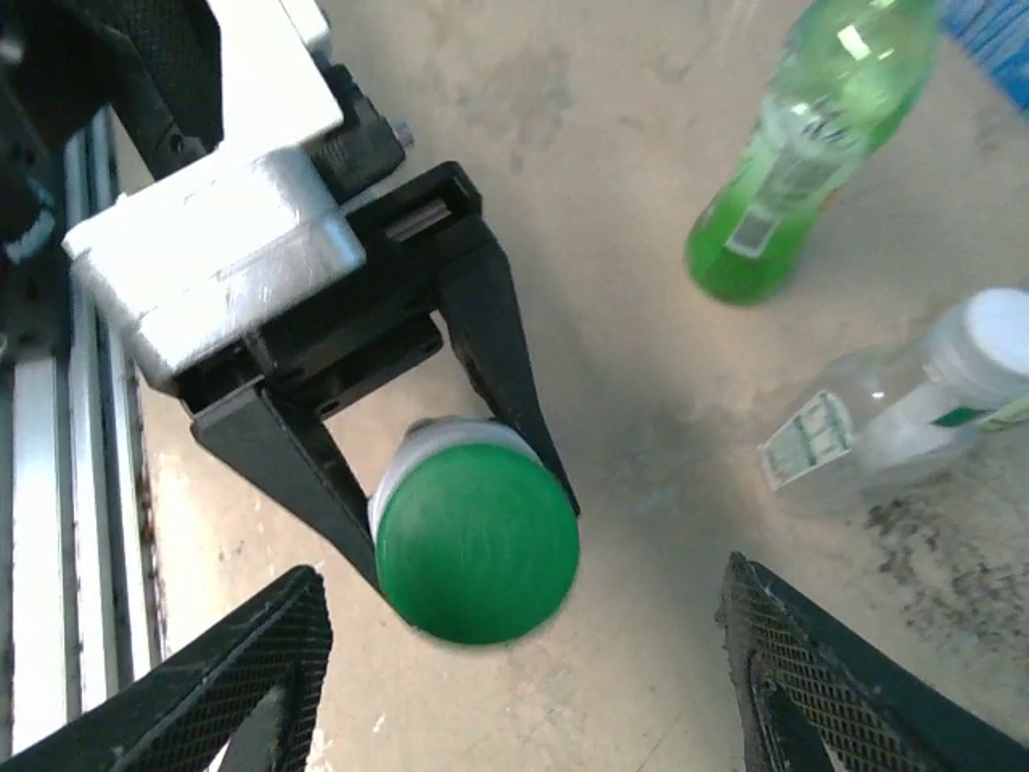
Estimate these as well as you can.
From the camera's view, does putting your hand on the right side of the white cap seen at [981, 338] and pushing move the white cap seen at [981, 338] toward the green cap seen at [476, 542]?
yes
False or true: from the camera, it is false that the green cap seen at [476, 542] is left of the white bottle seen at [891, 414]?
false
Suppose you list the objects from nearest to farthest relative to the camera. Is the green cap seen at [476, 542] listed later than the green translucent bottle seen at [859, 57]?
no
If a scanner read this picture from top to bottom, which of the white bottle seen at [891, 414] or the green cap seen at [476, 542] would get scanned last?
the green cap
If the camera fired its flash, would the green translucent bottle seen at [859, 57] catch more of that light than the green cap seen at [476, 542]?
no
